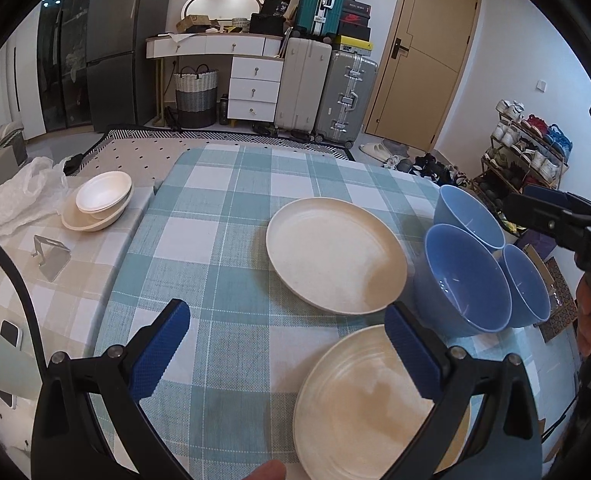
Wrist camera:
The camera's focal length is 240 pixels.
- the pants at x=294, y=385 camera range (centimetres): Not found
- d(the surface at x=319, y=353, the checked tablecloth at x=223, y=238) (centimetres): 23.8
